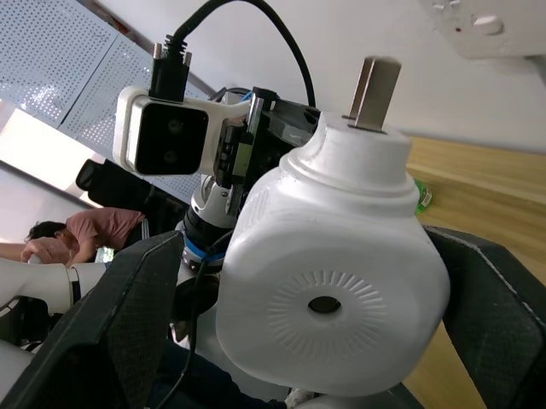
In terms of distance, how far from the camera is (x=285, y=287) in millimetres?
83

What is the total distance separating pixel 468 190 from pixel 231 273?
16.21 inches

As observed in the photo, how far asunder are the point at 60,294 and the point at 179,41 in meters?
0.28

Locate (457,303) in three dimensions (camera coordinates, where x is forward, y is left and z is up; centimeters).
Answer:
(8.3, -4.6, -2.6)

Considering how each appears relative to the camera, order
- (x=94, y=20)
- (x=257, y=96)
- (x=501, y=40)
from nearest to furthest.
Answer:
(x=257, y=96)
(x=501, y=40)
(x=94, y=20)

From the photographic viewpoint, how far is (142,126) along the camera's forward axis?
0.17 meters

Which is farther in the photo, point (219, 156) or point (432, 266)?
point (219, 156)

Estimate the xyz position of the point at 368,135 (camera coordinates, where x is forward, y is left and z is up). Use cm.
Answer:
(7.5, -2.1, 1.5)

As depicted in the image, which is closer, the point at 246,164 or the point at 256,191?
the point at 256,191

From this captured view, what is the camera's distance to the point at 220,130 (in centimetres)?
19.4

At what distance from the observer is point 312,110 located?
0.575ft

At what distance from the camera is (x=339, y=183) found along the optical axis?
78 millimetres

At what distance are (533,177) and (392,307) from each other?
0.38 meters

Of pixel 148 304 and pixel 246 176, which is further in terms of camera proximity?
pixel 246 176

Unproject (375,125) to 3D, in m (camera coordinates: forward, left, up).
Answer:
(0.082, -0.025, 0.019)

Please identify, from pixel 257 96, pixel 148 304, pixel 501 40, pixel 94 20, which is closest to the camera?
pixel 148 304

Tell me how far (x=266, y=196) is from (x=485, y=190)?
0.40 metres

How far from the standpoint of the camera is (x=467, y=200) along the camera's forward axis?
1.313 feet

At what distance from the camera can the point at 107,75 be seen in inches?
40.09

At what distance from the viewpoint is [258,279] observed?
0.268ft

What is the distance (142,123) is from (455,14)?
0.741 feet

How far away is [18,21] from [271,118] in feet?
3.66

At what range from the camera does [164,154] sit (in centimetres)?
18.3
